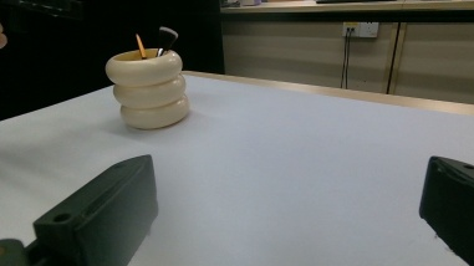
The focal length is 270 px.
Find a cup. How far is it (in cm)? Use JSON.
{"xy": [147, 80], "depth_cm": 35.4}
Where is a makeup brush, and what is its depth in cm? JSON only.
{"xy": [167, 34], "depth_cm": 38.9}
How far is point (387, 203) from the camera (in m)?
0.239
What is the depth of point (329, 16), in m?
1.122
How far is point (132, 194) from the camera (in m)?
0.074
